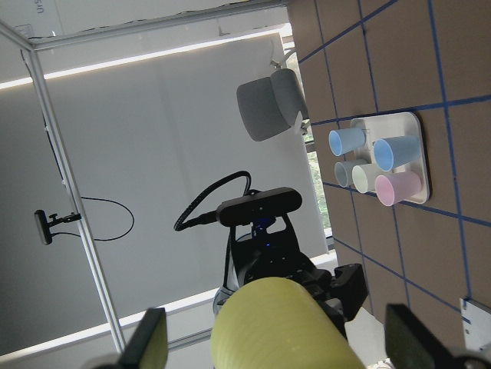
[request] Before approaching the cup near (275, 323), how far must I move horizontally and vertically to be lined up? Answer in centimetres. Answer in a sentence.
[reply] The sideways and vertical offset from the gripper's axis to the cup near (275, 323) is 0.3 cm to the right and 1.8 cm down.
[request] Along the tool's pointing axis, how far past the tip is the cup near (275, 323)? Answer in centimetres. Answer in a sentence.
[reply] Looking down the gripper's axis, the fingertips are behind the cup near (275, 323) by 2.9 cm.
